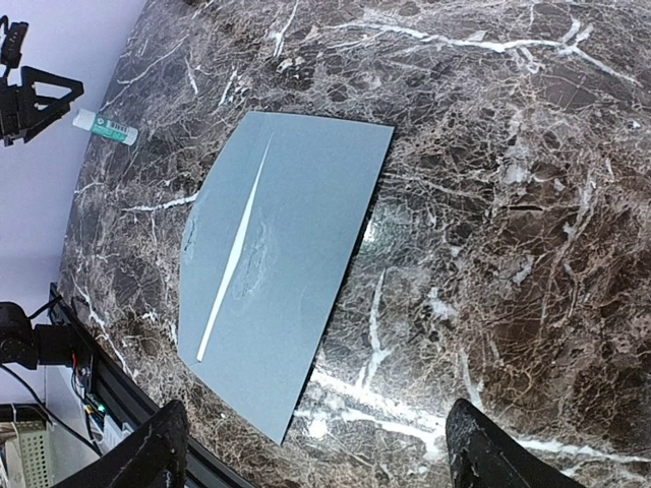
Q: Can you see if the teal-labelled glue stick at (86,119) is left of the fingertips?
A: yes
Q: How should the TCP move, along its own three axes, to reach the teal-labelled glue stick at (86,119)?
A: left by 11.0 in, up by 3.0 in and forward by 12.3 in
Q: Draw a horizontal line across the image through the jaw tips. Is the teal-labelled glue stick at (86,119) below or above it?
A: above
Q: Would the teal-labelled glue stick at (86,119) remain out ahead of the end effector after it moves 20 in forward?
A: no
